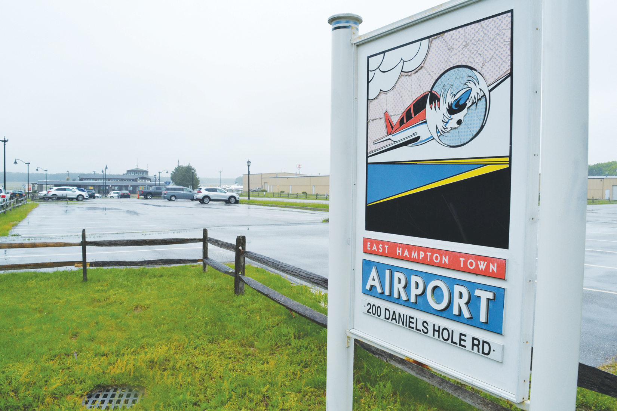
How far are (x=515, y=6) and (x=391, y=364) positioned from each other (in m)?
3.08

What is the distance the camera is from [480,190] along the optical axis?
5.50 ft

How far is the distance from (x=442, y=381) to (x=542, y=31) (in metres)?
2.37

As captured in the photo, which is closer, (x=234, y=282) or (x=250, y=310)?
(x=250, y=310)

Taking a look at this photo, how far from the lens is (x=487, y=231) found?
5.38ft

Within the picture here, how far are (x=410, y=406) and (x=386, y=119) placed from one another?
2.46 meters

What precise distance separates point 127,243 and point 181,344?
3451 mm

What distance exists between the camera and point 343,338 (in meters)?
2.29

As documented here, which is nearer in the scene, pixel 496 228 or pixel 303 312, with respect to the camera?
pixel 496 228

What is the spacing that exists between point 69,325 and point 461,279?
5010mm

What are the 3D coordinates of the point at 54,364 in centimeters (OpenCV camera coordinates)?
(-257, 161, 395)

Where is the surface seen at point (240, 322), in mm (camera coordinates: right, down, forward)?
(-876, 1504, 5012)

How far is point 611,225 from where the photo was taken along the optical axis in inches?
813

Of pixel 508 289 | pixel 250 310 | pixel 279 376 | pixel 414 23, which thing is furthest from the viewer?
pixel 250 310

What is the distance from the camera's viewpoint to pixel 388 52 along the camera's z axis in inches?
81.1

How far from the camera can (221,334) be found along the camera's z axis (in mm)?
4777

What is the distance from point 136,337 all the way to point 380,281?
12.1 feet

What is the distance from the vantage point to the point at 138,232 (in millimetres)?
14961

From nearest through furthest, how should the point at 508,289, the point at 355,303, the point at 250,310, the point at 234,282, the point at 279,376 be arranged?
the point at 508,289 → the point at 355,303 → the point at 279,376 → the point at 250,310 → the point at 234,282

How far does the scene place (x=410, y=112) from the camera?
192 centimetres

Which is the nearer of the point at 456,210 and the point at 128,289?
the point at 456,210

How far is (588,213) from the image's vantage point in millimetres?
29922

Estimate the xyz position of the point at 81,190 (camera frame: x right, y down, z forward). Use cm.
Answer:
(-2843, -185, 4888)
